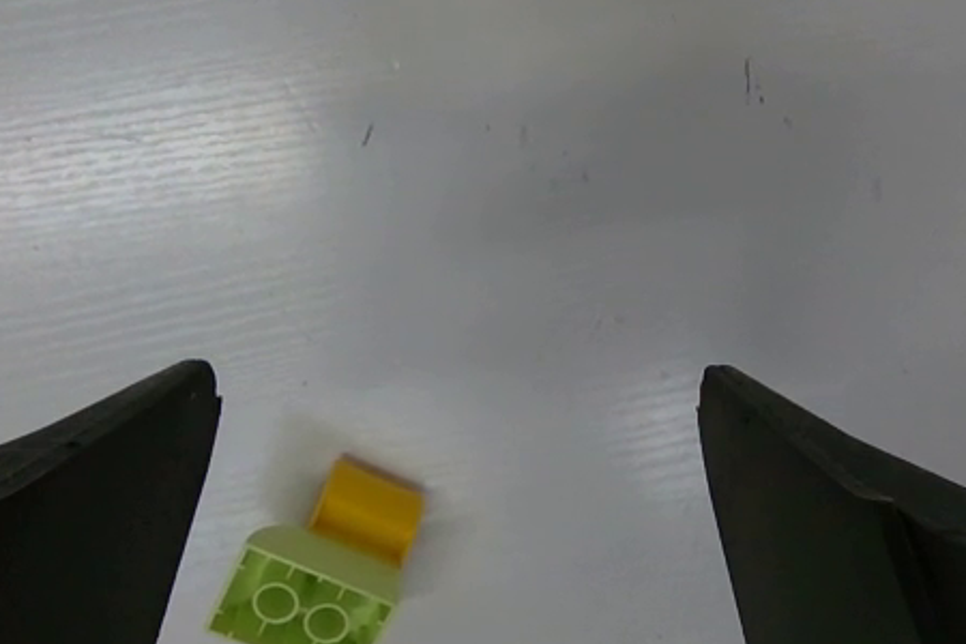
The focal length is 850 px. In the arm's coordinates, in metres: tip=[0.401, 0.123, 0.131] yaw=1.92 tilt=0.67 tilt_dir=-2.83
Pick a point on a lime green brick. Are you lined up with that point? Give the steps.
Lime green brick: pixel (312, 602)
Where the gripper would land if lowered straight down: (458, 262)
Error right in the picture: about -0.042 m
Error up in the picture: about -0.093 m
Picture right, in the arm's axes = (cos(yaw), sin(yaw)) = (cos(1.92), sin(1.92)) = (-0.342, 0.940)
Picture up, in the arm's axes = (-sin(yaw), cos(yaw)) = (-0.940, -0.342)
Move = error right * picture right + error up * picture up = -0.042 * (-0.342, 0.940) + (-0.093) * (-0.940, -0.342) = (0.102, -0.008) m
New position = tip + move = (0.401, 0.123) + (0.102, -0.008) = (0.503, 0.115) m
Length of the move = sqrt(0.102^2 + (-0.008)^2) = 0.102 m
Lined up (within 0.02 m)? 0.102 >= 0.02, so no
